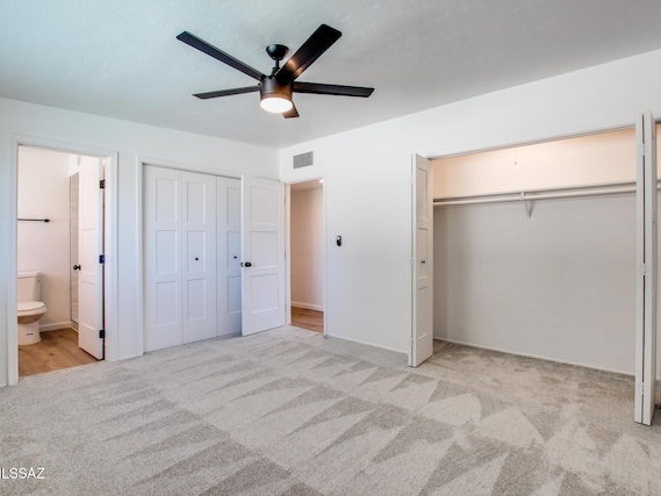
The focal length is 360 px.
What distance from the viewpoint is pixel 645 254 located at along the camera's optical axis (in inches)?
90.1

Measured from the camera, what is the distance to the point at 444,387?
2936 millimetres

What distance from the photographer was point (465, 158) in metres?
4.21

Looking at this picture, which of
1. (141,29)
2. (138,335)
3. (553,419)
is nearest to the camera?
(141,29)

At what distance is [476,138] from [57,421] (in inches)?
155

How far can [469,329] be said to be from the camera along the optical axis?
414 centimetres

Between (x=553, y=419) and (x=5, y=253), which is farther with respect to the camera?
(x=5, y=253)

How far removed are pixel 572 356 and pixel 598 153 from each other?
192cm

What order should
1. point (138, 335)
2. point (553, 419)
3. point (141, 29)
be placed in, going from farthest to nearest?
point (138, 335) > point (553, 419) > point (141, 29)

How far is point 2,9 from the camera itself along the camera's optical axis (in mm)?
1843

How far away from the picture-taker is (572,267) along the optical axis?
350 cm

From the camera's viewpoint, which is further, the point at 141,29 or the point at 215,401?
the point at 215,401

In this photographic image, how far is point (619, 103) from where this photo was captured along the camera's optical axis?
8.75ft

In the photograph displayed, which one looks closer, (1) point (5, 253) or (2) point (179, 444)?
(2) point (179, 444)

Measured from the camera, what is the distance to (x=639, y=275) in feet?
7.61

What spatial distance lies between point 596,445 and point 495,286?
1.98 m

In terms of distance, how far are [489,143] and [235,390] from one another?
9.89 feet

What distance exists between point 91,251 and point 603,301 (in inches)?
202

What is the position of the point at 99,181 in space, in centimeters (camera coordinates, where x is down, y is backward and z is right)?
(-69, -360, -241)

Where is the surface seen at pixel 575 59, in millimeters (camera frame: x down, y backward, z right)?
(-1344, -2627, 1745)

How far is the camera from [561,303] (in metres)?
3.56

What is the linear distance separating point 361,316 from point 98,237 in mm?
2980

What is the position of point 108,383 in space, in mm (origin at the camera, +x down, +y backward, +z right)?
(1157, -2941, -1891)
